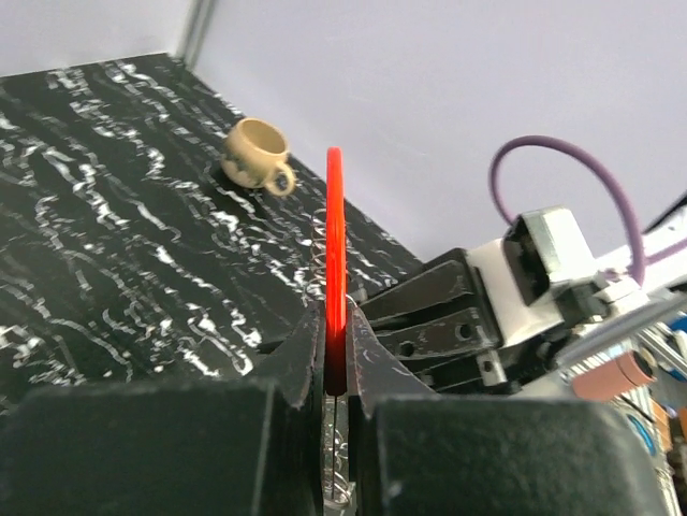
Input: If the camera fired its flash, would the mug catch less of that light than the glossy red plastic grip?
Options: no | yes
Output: yes
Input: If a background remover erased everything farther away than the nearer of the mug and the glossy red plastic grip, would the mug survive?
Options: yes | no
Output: no
